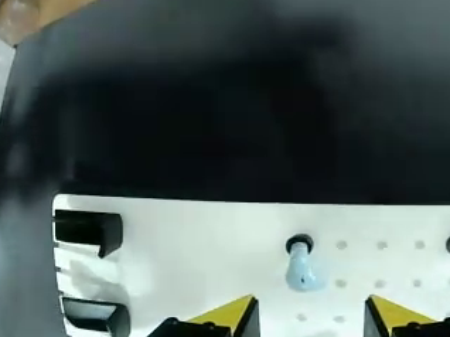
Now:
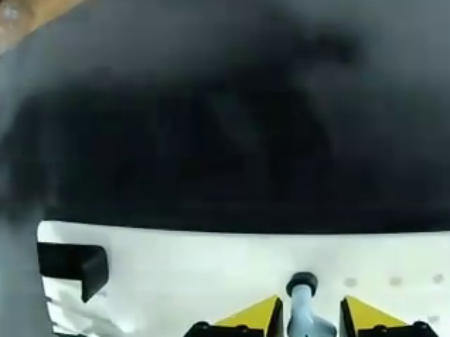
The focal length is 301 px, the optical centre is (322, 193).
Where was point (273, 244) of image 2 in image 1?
[276, 210]
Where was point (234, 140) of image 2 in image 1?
[245, 122]
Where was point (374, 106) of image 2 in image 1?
[367, 96]
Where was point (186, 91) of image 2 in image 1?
[203, 79]
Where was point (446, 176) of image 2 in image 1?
[429, 157]
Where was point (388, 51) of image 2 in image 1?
[381, 49]
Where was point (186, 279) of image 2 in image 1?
[195, 243]
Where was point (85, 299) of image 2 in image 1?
[100, 259]
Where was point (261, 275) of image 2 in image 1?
[264, 238]
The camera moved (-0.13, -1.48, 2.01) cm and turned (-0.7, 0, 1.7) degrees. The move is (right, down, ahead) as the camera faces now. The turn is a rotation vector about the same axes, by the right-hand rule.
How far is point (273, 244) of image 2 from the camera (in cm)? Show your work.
Same point in image 1: (276, 210)
Lens distortion: small
With the camera's turn undone = (276, 210) rotated by (0.7, 0, -1.7) degrees = (276, 208)
Shift in y = 208 − 244 = -36 px
Pixels from centre = 208 − 193 = 15 px
Depth = (focal length × move down − pixels from centre × move ahead) / shift = (301 × (-1.48) − 15 × 2.01) / (-36) = (-445.48 − 30.15) / (-36) = -475.63 / (-36) = 13.2 cm
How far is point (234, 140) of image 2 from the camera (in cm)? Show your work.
Same point in image 1: (245, 122)
Lens distortion: small
With the camera's turn undone = (245, 122) rotated by (0.7, 0, -1.7) degrees = (243, 120)
Shift in y = 120 − 140 = -20 px
Pixels from centre = 120 − 193 = -73 px
Depth = (focal length × move down − pixels from centre × move ahead) / shift = (301 × (-1.48) − (-73) × 2.01) / (-20) = (-445.48 − (-146.73)) / (-20) = -298.75 / (-20) = 14.9 cm
